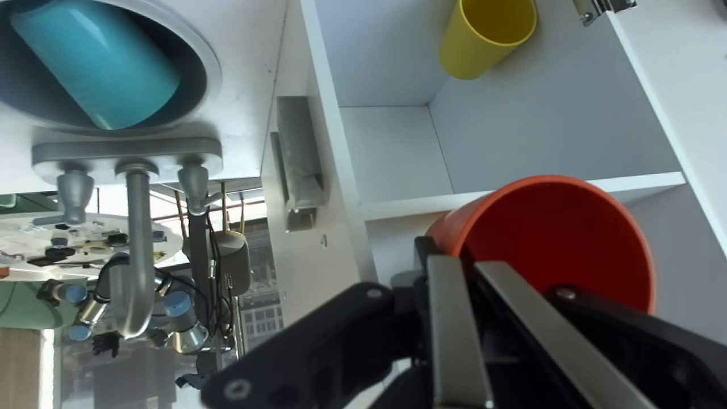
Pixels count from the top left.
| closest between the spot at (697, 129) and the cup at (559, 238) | cup at (559, 238) |
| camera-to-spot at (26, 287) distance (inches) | 118.6 |
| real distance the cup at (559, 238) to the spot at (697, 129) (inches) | 8.0 |
